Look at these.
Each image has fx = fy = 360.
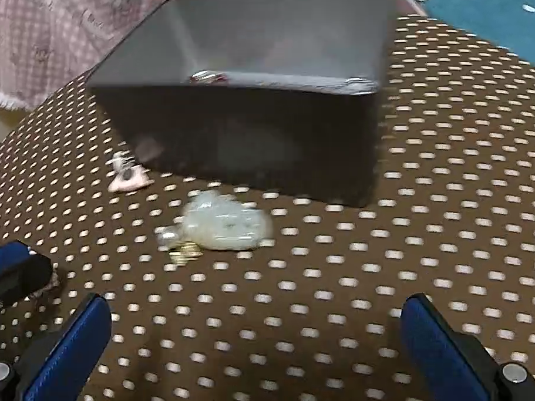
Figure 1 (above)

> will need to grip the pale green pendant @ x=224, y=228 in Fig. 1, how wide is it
2.6 centimetres
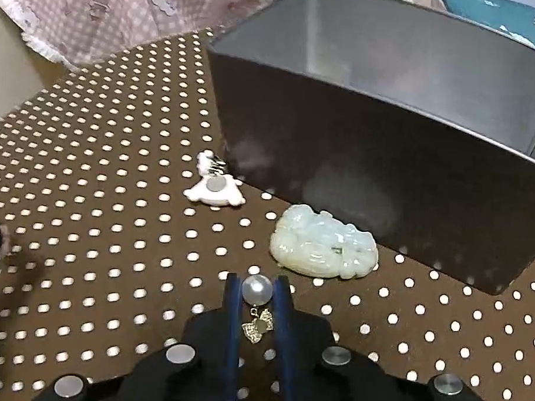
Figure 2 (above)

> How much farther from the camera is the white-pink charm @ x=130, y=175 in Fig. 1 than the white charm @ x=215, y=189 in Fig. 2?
3.8 centimetres
